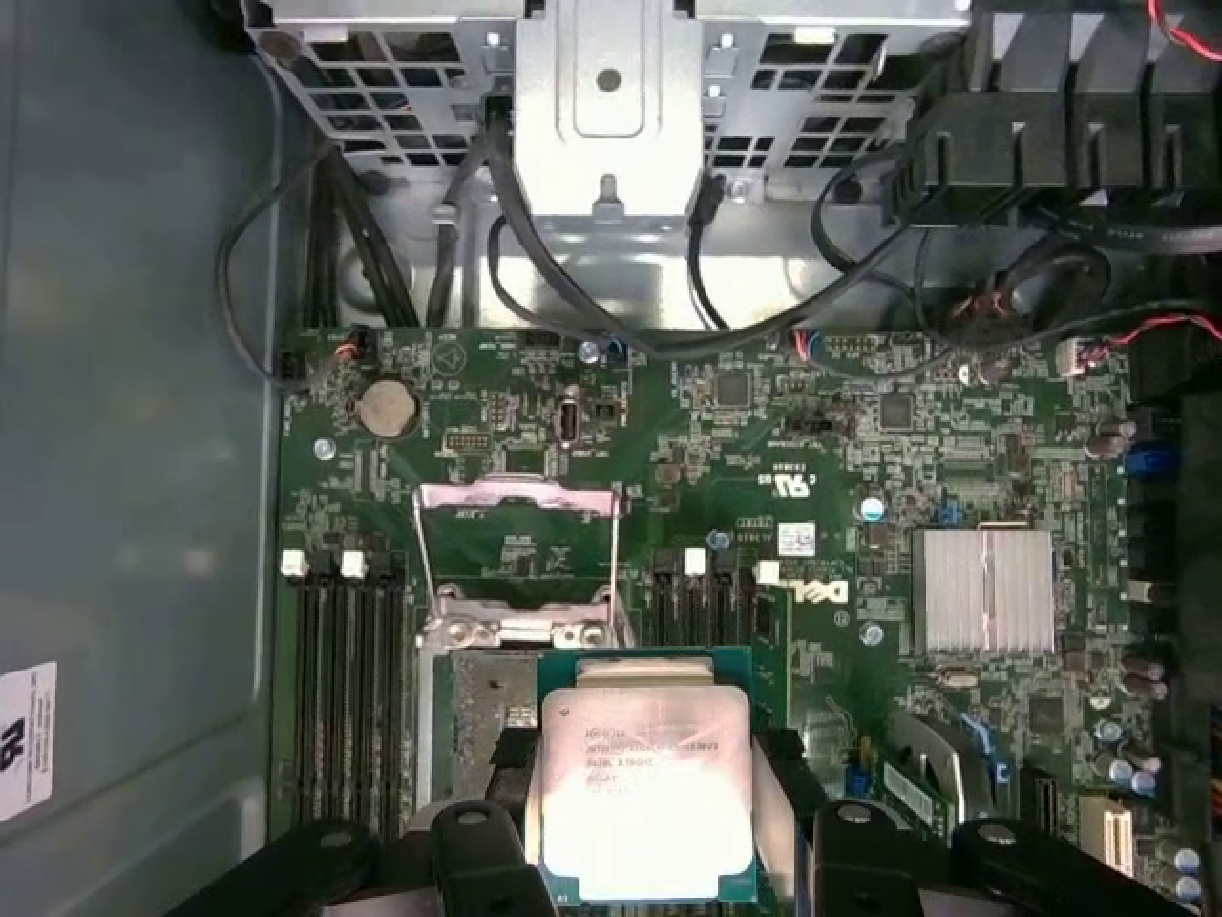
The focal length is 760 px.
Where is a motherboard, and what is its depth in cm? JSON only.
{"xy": [905, 543], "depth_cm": 26.6}
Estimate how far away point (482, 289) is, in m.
0.288
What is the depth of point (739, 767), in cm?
15.2
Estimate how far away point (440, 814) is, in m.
0.112
